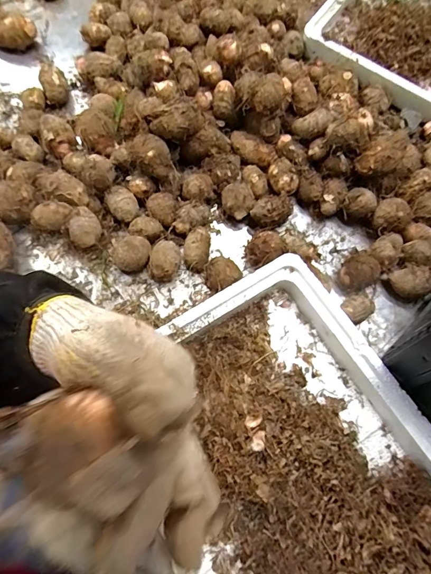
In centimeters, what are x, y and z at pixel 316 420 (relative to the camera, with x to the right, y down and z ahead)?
(11.8, 15.7, 42.6)

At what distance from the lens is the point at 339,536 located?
355mm

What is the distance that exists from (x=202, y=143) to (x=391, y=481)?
1.633ft

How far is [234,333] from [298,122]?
33.3 centimetres

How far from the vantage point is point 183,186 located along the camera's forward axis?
20.44 inches

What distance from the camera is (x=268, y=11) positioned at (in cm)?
64.2

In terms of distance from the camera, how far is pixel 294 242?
504mm

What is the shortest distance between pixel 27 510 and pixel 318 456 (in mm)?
322

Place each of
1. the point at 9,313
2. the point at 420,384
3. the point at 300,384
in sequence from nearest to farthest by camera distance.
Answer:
the point at 9,313 → the point at 420,384 → the point at 300,384

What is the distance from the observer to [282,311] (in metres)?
0.482

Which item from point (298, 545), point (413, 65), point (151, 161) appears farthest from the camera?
point (413, 65)

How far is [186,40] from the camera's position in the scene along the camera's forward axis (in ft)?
1.913

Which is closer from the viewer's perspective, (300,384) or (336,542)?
(336,542)

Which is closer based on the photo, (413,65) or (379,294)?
(379,294)

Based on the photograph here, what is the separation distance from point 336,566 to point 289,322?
0.842 ft

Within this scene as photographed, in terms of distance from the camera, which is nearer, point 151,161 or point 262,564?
point 262,564

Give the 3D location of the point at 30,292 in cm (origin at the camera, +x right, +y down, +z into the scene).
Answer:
(-12.0, 0.4, 23.5)

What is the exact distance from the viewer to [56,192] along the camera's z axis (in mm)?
495

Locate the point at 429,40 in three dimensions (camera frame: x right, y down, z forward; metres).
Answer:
(0.367, -0.423, 0.623)

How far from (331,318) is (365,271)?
0.090 metres

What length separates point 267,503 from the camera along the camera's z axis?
366 mm

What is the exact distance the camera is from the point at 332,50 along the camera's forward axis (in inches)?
24.46

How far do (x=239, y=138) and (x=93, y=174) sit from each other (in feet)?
0.739
